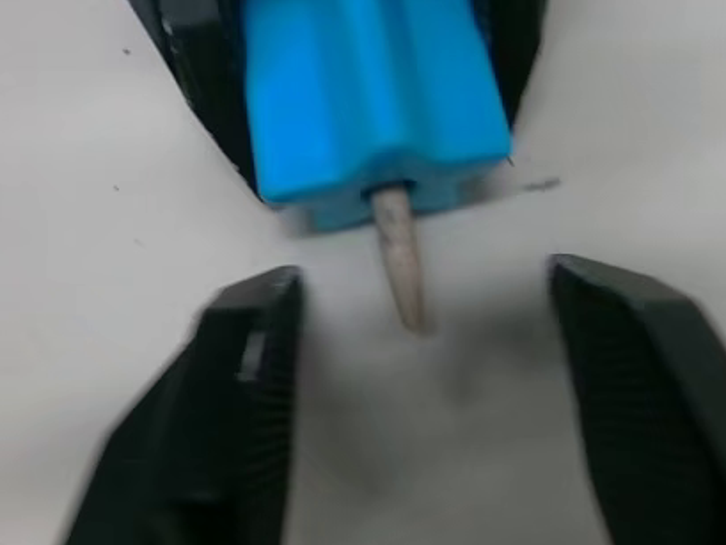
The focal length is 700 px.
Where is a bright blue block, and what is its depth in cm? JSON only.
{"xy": [370, 77], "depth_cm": 8.1}
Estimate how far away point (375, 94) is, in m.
0.081
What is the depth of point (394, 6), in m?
0.086
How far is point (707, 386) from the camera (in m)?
0.065
